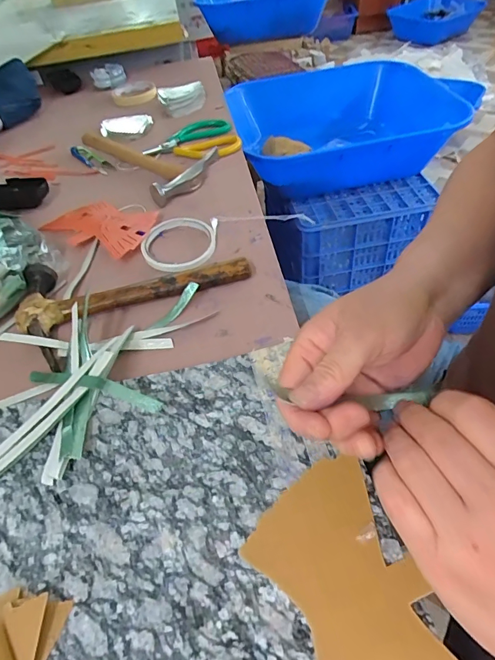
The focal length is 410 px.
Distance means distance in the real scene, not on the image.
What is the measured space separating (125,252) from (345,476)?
34.0 centimetres

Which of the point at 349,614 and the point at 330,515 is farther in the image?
the point at 330,515

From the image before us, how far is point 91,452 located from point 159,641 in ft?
0.441

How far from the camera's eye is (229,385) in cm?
34.4

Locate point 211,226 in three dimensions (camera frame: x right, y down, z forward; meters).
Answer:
(-0.044, -0.128, 0.514)

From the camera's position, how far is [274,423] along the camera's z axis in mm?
316

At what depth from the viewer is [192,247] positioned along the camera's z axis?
19.88 inches

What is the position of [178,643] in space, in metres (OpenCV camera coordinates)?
(-0.039, 0.175, 0.231)

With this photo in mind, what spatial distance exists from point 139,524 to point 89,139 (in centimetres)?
59.7

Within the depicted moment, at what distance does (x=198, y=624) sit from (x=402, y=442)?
0.156 metres

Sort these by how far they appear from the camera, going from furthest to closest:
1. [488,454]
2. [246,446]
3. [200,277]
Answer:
[200,277] → [246,446] → [488,454]

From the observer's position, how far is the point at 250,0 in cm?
170.1

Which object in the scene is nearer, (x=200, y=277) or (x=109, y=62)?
(x=200, y=277)

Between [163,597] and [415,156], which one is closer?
[163,597]

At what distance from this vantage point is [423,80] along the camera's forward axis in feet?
4.167

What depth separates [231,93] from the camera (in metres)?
1.236

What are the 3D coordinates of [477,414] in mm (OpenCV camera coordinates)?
(107, 39, 192)

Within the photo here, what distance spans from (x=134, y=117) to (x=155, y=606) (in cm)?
73.5

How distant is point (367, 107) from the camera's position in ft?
4.316

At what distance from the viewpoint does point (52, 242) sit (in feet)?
1.670

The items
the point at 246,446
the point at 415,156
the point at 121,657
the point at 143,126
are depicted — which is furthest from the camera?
the point at 415,156

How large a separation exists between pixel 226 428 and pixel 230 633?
0.419 ft

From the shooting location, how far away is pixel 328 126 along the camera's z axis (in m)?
1.313
